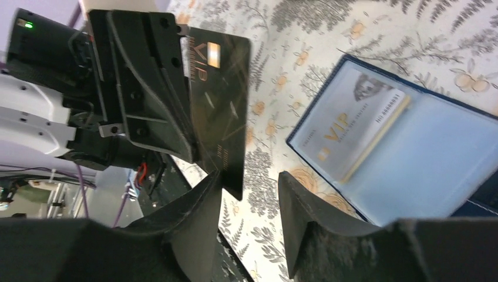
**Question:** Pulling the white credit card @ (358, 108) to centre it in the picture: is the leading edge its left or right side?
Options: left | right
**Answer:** left

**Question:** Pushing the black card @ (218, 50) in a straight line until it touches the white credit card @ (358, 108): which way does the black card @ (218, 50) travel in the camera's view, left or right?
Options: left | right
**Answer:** right

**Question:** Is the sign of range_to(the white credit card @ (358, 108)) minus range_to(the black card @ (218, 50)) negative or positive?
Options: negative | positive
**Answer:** positive

